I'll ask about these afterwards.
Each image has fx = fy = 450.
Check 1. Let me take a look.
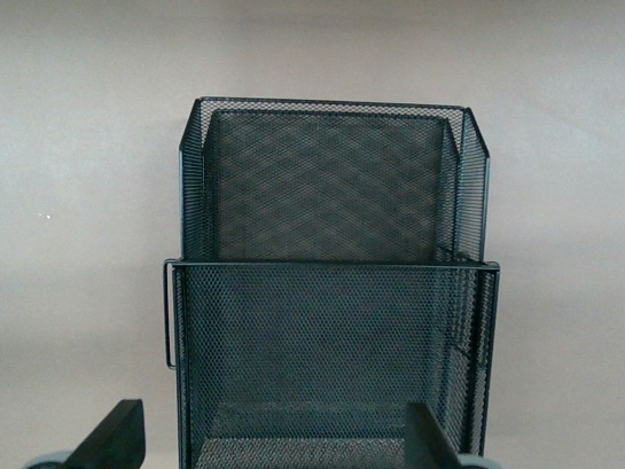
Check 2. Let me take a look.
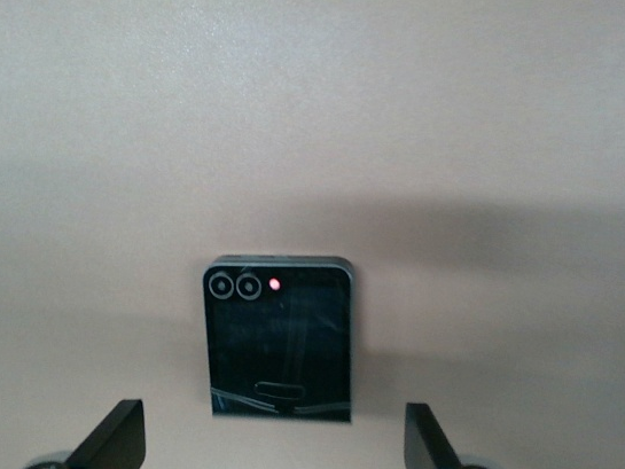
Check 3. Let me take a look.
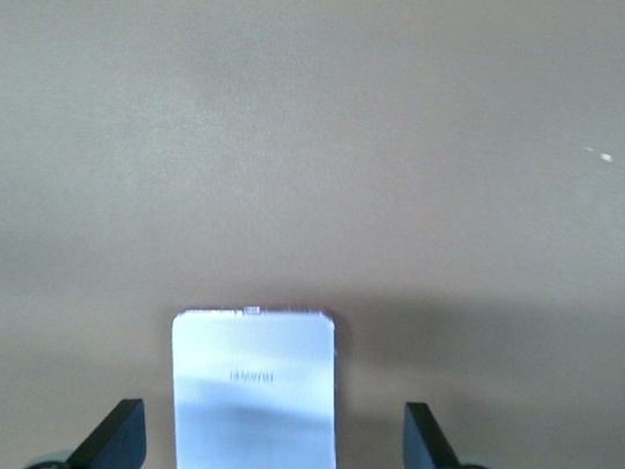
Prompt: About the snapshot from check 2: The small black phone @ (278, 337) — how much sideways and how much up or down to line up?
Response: 3mm left and 13mm up in the gripper frame.

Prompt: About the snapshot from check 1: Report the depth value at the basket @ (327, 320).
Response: I'd estimate 478mm.

